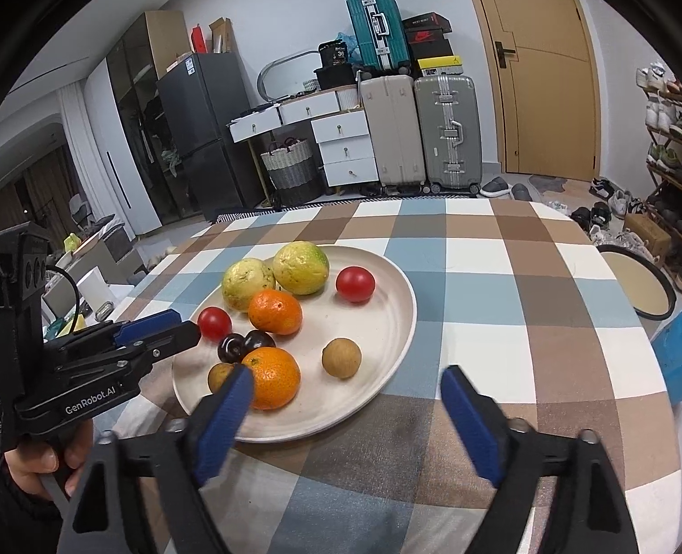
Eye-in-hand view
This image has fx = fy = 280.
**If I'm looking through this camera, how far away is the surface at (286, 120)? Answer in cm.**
155.5

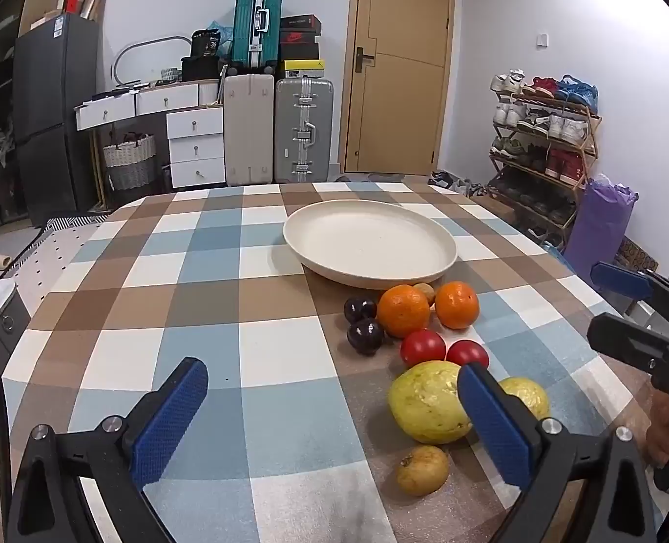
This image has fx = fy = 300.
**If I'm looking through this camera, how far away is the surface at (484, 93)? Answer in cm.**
181.0

